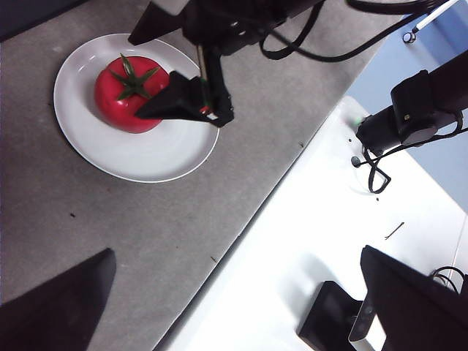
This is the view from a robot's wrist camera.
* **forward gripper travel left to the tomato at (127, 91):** 10 inches.
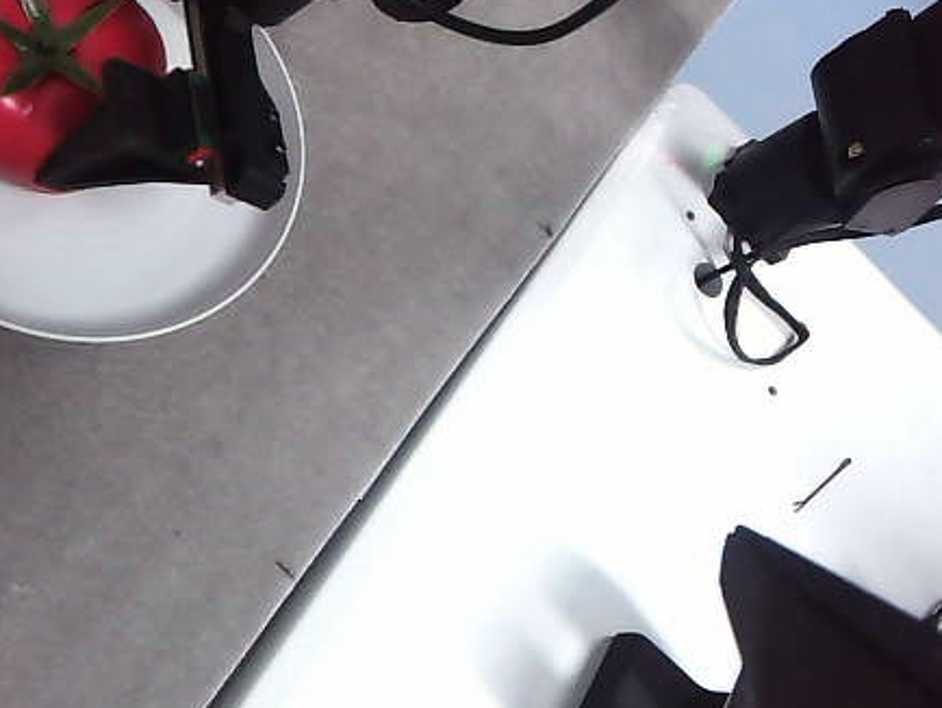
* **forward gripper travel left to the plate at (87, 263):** 10 inches.
